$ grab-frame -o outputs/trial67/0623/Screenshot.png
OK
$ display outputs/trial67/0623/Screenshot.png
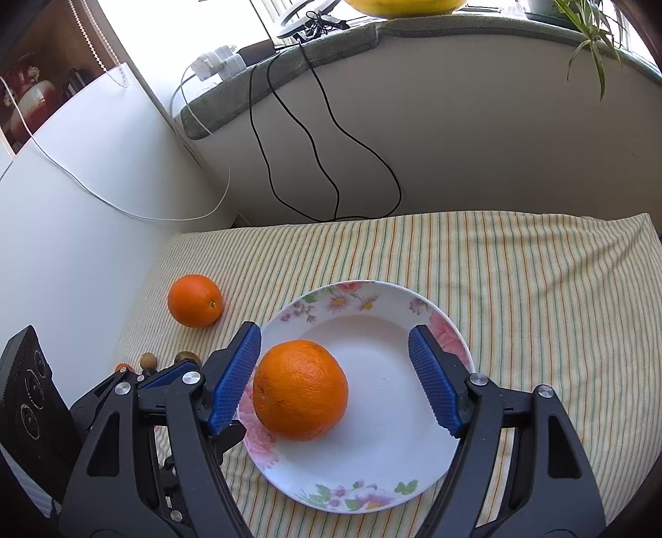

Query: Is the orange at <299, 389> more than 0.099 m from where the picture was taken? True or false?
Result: True.
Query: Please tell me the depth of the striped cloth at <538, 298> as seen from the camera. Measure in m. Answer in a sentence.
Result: The camera sees the striped cloth at <538, 298> at a depth of 0.163 m.
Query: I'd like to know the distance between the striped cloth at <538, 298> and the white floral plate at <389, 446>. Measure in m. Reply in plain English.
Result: Straight-line distance, the striped cloth at <538, 298> to the white floral plate at <389, 446>: 0.168 m.
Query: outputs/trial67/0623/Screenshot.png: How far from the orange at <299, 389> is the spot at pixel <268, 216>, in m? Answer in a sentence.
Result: The distance from the spot at pixel <268, 216> to the orange at <299, 389> is 0.501 m.
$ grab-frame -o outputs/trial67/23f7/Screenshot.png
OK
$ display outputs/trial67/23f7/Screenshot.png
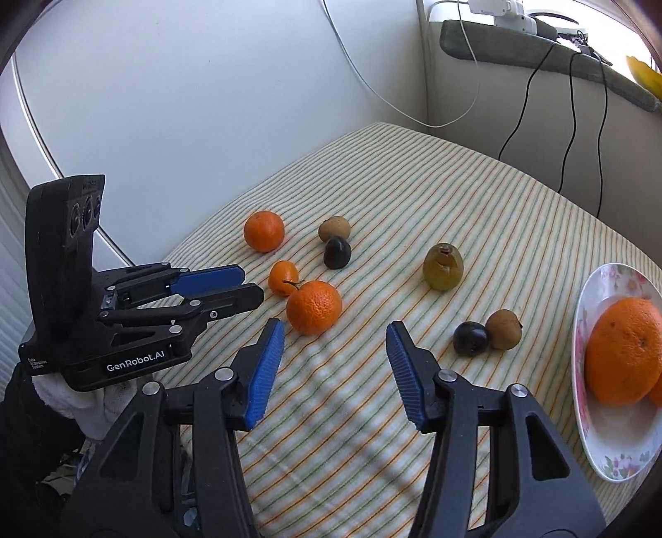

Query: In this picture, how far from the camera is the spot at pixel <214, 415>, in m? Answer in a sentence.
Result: From the viewpoint of this photo, the spot at pixel <214, 415> is 0.054 m away.
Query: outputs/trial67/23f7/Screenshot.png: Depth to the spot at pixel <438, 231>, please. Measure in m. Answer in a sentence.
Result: The spot at pixel <438, 231> lies at roughly 0.215 m from the camera.
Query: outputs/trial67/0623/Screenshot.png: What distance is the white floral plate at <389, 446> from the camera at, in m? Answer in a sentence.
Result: From where the picture was taken, the white floral plate at <389, 446> is about 0.142 m away.
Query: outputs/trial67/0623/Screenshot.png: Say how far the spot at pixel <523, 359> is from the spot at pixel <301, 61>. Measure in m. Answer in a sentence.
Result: The spot at pixel <523, 359> and the spot at pixel <301, 61> are 0.427 m apart.
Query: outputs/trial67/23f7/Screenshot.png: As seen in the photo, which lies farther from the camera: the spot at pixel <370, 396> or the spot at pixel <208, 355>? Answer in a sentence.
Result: Between the spot at pixel <370, 396> and the spot at pixel <208, 355>, the one lying at greater depth is the spot at pixel <208, 355>.
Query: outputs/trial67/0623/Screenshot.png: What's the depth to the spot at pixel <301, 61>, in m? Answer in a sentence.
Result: The photo places the spot at pixel <301, 61> at a depth of 0.275 m.
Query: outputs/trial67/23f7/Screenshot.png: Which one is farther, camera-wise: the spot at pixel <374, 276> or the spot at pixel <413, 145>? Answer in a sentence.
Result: Of the spot at pixel <374, 276> and the spot at pixel <413, 145>, the more distant from the viewpoint is the spot at pixel <413, 145>.
